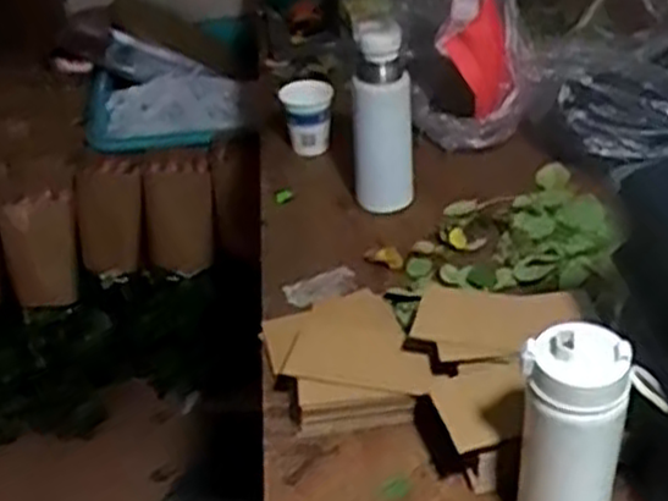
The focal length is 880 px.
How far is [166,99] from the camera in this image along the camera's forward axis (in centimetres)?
224.1

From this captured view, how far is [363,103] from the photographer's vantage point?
105.3 cm

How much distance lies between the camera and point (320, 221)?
3.668 feet

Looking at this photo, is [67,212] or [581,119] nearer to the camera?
[581,119]

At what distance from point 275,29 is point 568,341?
1.121 m

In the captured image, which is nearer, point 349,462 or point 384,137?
point 349,462

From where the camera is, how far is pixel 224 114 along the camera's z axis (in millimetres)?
2340

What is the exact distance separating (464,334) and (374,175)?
32.2cm

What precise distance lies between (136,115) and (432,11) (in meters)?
1.038

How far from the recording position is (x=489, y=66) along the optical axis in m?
1.182

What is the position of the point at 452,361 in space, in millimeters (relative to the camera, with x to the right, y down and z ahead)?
(108, 101, 808)

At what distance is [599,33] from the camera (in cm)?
130.1

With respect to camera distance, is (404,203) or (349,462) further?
(404,203)

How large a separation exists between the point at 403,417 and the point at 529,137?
52.0 cm

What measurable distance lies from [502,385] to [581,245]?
0.289 metres

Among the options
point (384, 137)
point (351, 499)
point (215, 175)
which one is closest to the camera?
point (351, 499)

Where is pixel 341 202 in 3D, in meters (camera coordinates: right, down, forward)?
(0.010, -0.063, 1.151)

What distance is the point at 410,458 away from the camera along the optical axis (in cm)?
79.7

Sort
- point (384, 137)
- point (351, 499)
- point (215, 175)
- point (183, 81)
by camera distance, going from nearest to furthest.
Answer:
point (351, 499) → point (384, 137) → point (215, 175) → point (183, 81)

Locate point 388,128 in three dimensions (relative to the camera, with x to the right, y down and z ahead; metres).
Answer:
(0.067, -0.148, 1.080)

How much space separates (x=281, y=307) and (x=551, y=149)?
0.432 meters

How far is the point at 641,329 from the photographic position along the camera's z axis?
72.3 cm

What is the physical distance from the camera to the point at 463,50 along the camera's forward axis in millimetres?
1192
